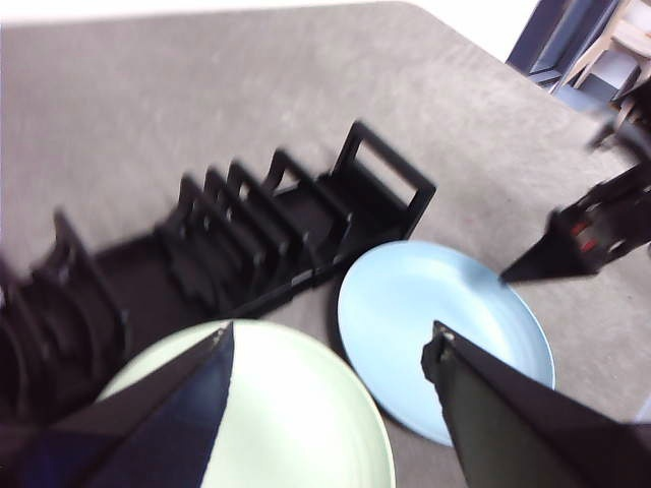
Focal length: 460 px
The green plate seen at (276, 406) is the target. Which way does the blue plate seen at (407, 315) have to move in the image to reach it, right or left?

left

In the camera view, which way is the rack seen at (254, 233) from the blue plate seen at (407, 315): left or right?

left

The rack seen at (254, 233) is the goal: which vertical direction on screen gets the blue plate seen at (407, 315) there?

up

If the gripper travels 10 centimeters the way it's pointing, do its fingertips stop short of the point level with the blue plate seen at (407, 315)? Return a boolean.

true

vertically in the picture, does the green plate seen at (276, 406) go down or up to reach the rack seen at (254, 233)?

up

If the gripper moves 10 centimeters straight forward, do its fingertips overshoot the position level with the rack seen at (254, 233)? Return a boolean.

false

